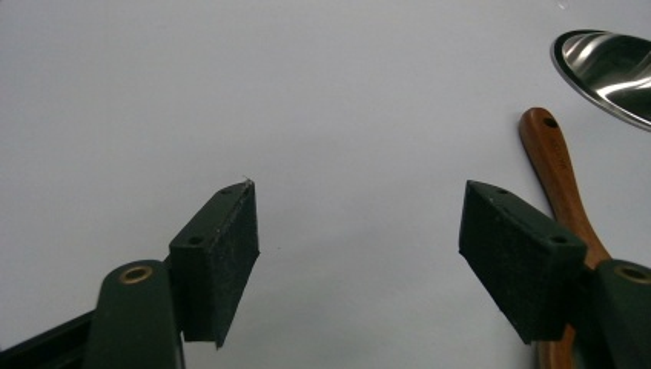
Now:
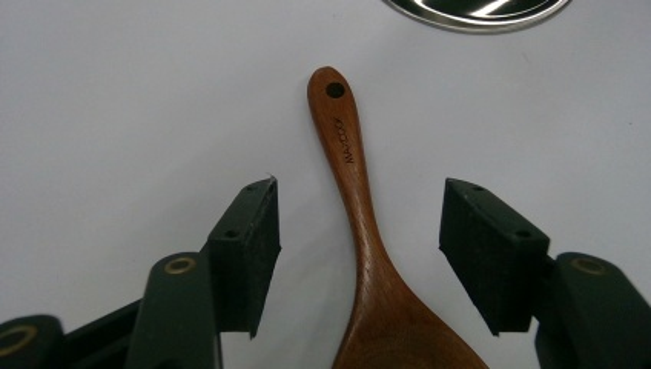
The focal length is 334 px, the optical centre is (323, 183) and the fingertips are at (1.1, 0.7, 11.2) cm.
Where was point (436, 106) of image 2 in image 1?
[621, 166]
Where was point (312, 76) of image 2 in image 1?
[527, 111]
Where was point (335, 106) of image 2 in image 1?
[550, 132]
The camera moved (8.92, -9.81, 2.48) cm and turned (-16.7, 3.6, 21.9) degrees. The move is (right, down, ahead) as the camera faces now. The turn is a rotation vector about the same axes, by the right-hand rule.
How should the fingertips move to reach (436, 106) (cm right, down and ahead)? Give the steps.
In image 1: (621, 166)
Lens distortion: small
With the camera's turn undone = (621, 166) rotated by (16.7, -3.6, -21.9) degrees = (568, -46)
Shift in y = -46 - 106 = -152 px
Pixels from centre = -46 - 183 = -229 px
Depth = (focal length · move down - pixels from centre · move ahead) / shift = (334 · (-9.81) - (-229) · 2.48) / (-152) = (-3276.54 - (-567.92)) / (-152) = -2708.62 / (-152) = 17.8 cm
Right of the camera = (x - centre x) · depth / focal length = (436 - 323) · 17.8 / 334 = 6.0 cm
Down from the camera = (y - centre y) · depth / focal length = (106 - 183) · 17.8 / 334 = -4.1 cm
From the fingertips = (right, down, depth) - fingertips = (6.0, -4.1, 17.8) - (1.1, 0.7, 11.2) = (4.9, -4.8, 6.6) cm
Between the fingers? no
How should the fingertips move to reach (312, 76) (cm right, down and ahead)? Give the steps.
In image 1: (527, 111)
Lens distortion: small
With the camera's turn undone = (527, 111) rotated by (16.7, -3.6, -21.9) degrees = (462, -74)
Shift in x = 462 - 312 = 150 px
Pixels from centre = 462 - 323 = 139 px
Depth = (focal length · move right - pixels from centre · move ahead) / shift = (334 · 8.92 - 139 · 2.48) / 150 = (2979.28 - 344.72) / 150 = 2634.56 / 150 = 17.6 cm
Right of the camera = (x - centre x) · depth / focal length = (312 - 323) · 17.6 / 334 = -0.6 cm
Down from the camera = (y - centre y) · depth / focal length = (76 - 183) · 17.6 / 334 = -5.6 cm
From the fingertips = (right, down, depth) - fingertips = (-0.6, -5.6, 17.6) - (1.1, 0.7, 11.2) = (-1.7, -6.3, 6.4) cm
Between the fingers? no
